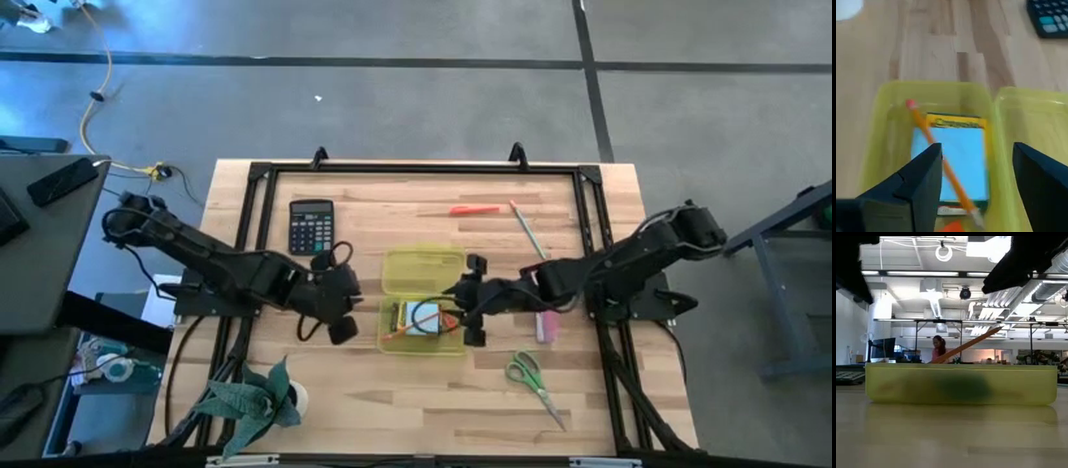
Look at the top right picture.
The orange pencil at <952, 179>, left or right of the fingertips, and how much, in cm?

left: 1.6 centimeters

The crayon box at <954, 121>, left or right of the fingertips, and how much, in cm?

left: 1.6 centimeters

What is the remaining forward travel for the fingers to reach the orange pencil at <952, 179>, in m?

0.092 meters

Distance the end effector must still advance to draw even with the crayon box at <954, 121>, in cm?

15.0 centimeters

